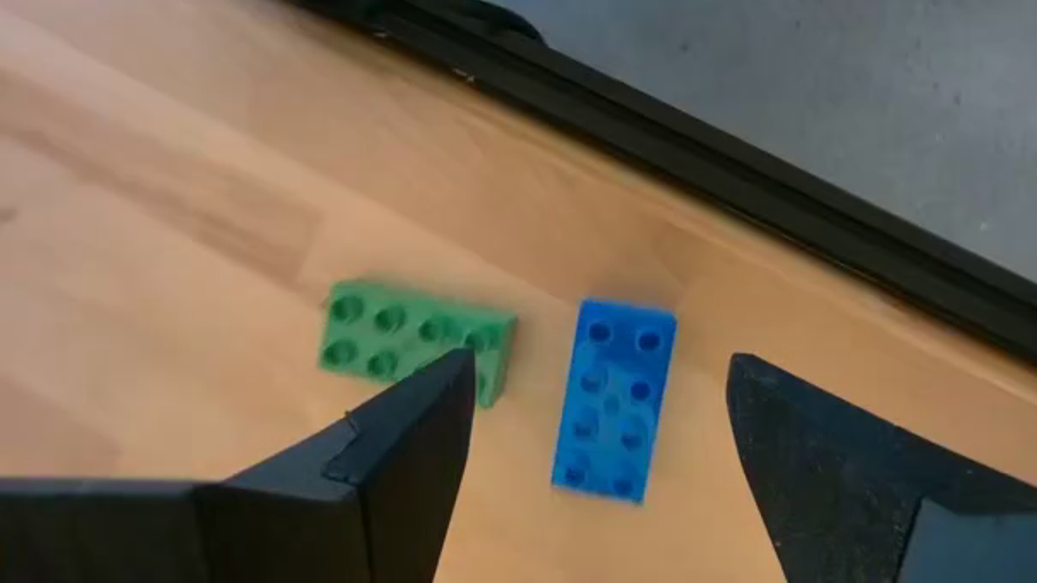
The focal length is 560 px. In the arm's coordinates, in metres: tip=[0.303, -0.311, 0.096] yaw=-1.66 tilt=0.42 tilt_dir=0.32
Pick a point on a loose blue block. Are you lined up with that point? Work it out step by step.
Loose blue block: at (612, 396)
Where the gripper would land: (628, 341)
Gap right in the picture ~ -0.006 m
Gap up in the picture ~ -0.020 m
Picture right, in the arm's axes = (cos(yaw), sin(yaw)) = (cos(-1.66), sin(-1.66)) = (-0.089, -0.996)
Picture up, in the arm's axes = (-sin(yaw), cos(yaw)) = (0.996, -0.089)
Move = gap right * picture right + gap up * picture up = -0.006 * (-0.089, -0.996) + (-0.020) * (0.996, -0.089) = (-0.019, 0.008) m
Goal = tip + move = (0.303, -0.311) + (-0.019, 0.008) = (0.284, -0.303) m
Length of the move = sqrt((-0.019)**2 + 0.008**2) = 0.021 m
Lined up (within 0.02 m)? 0.021 >= 0.02, so no
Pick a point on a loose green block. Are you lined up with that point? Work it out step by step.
Loose green block: at (417, 336)
Where the gripper would land: (628, 341)
Gap right in the picture ~ -0.081 m
Gap up in the picture ~ 0.001 m
Picture right, in the arm's axes = (cos(yaw), sin(yaw)) = (cos(-1.66), sin(-1.66)) = (-0.089, -0.996)
Picture up, in the arm's axes = (-sin(yaw), cos(yaw)) = (0.996, -0.089)
Move = gap right * picture right + gap up * picture up = -0.081 * (-0.089, -0.996) + 0.001 * (0.996, -0.089) = (0.008, 0.081) m
Goal = tip + move = (0.303, -0.311) + (0.008, 0.081) = (0.311, -0.230) m
Length of the move = sqrt(0.008**2 + 0.081**2) = 0.081 m
Lined up (within 0.02 m)? 0.081 >= 0.02, so no
